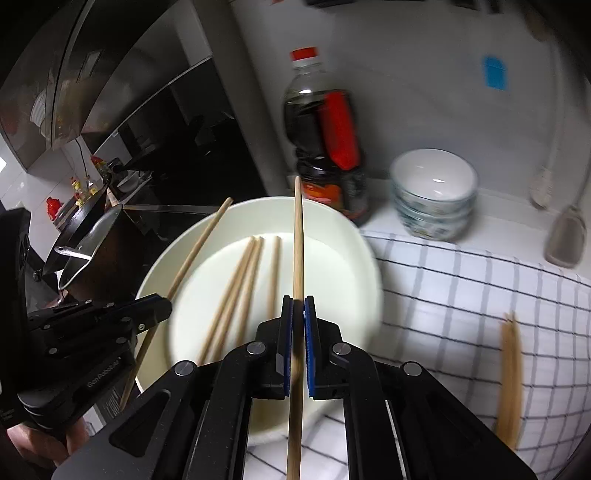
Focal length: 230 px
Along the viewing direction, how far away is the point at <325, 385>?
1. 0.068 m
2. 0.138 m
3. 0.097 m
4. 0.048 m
1. 0.068 m
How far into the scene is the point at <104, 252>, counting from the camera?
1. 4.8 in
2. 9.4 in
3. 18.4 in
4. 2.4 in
2. 9.4 in
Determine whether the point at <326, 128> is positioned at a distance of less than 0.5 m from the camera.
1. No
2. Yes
2. Yes
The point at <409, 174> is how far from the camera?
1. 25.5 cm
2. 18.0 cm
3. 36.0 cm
1. 25.5 cm
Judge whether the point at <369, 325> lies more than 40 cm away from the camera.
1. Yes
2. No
2. No
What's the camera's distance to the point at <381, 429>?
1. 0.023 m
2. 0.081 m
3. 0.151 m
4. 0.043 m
4. 0.043 m
